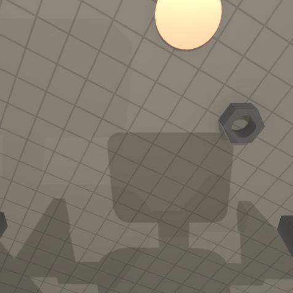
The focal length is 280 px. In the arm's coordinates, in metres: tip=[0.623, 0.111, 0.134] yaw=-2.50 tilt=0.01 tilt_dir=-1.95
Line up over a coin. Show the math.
Coin: at (187, 21)
Where the gripper would land: (143, 146)
Error right in the picture ≈ 0.016 m
Error up in the picture ≈ 0.055 m
Picture right, in the arm's axes = (cos(yaw), sin(yaw)) = (cos(-2.50), sin(-2.50)) = (-0.801, -0.598)
Picture up, in the arm's axes = (-sin(yaw), cos(yaw)) = (0.598, -0.801)
Move = error right × picture right + error up × picture up = 0.016 × (-0.801, -0.598) + 0.055 × (0.598, -0.801) = (0.020, -0.054) m
Target = tip + move = (0.623, 0.111) + (0.020, -0.054) = (0.643, 0.057) m
Distance to move = √(0.020² + (-0.054)²) = 0.058 m
Lined up before moving (within 0.02 m)? 0.058 ≥ 0.02, so no
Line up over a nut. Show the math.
Nut: at (247, 130)
Where the gripper would land: (143, 146)
Error right in the picture ≈ 0.048 m
Error up in the picture ≈ 0.010 m
Picture right, in the arm's axes = (cos(yaw), sin(yaw)) = (cos(-2.50), sin(-2.50)) = (-0.801, -0.598)
Picture up, in the arm's axes = (-sin(yaw), cos(yaw)) = (0.598, -0.801)
Move = error right × picture right + error up × picture up = 0.048 × (-0.801, -0.598) + 0.010 × (0.598, -0.801) = (-0.032, -0.037) m
Target = tip + move = (0.623, 0.111) + (-0.032, -0.037) = (0.591, 0.074) m
Distance to move = √((-0.032)² + (-0.037)²) = 0.049 m
Lined up before moving (within 0.02 m)? 0.049 ≥ 0.02, so no
